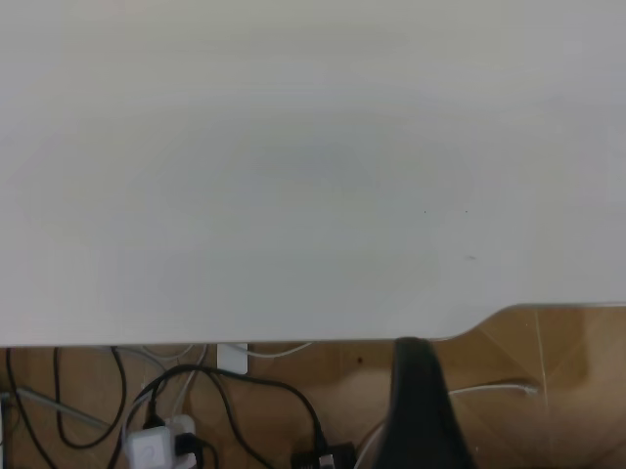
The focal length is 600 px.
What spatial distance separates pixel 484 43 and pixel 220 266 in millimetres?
279

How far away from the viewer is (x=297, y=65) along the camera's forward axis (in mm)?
491

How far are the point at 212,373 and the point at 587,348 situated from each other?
79.2 centimetres

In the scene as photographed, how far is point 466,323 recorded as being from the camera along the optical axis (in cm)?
43.8

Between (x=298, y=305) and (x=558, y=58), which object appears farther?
(x=558, y=58)

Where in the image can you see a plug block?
[152,449]

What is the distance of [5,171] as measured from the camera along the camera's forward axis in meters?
0.47

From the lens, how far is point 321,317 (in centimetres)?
44.2

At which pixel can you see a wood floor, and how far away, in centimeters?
[568, 361], 125.7 centimeters

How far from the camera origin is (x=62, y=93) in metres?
0.49

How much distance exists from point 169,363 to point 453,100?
1039mm

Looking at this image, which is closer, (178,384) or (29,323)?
(29,323)

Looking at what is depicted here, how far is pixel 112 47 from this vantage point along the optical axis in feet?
1.63

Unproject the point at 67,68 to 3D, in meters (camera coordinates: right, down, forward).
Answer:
(-0.206, -0.141, 0.494)

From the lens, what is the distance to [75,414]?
1.33 metres

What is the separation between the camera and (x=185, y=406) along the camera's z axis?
1287 millimetres

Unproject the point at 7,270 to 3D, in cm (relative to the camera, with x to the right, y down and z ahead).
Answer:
(-23.5, 2.2, 45.6)

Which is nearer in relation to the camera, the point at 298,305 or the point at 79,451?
the point at 298,305

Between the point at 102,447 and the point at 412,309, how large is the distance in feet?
3.61
